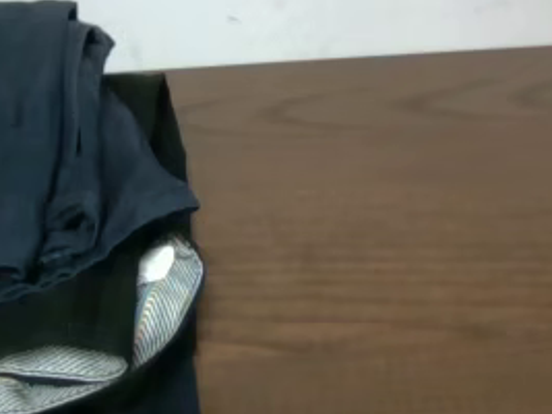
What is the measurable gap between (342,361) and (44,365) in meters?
0.138

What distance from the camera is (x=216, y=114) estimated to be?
0.523 m

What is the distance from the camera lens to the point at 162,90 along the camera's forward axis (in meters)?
0.436

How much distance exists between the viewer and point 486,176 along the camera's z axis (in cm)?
44.3

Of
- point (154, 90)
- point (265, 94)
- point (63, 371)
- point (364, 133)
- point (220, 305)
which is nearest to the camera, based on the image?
point (63, 371)

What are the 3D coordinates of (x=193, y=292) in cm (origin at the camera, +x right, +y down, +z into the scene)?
(-3.7, 3.7, 29.7)

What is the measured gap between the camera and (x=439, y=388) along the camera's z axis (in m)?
0.305

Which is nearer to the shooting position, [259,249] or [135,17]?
[259,249]

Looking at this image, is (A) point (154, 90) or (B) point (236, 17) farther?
(B) point (236, 17)

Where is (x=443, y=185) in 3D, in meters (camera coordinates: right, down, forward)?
(0.107, -0.014, 0.437)

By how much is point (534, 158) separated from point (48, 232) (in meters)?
0.328

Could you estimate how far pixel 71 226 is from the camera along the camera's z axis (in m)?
0.289

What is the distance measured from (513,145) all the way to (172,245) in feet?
0.904

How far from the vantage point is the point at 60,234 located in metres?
0.283

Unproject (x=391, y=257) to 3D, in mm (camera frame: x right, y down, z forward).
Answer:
(63, 28, 379)

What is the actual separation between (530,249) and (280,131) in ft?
0.648

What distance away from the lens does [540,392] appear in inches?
11.90

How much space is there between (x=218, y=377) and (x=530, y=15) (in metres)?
0.457

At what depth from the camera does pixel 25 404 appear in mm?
239

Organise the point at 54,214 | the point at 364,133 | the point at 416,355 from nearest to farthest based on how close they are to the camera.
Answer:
the point at 54,214 < the point at 416,355 < the point at 364,133

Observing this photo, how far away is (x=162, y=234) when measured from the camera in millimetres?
314

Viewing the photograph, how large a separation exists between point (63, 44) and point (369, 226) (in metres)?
0.201

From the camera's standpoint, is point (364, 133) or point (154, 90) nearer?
point (154, 90)
